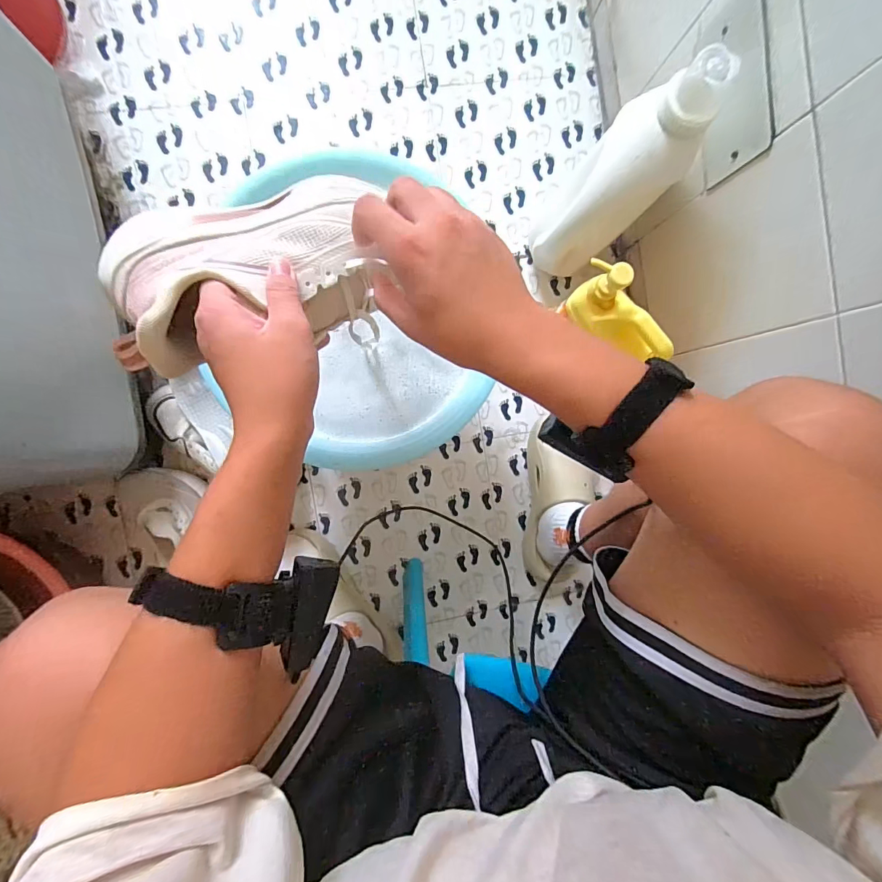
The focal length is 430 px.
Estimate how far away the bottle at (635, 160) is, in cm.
52.4
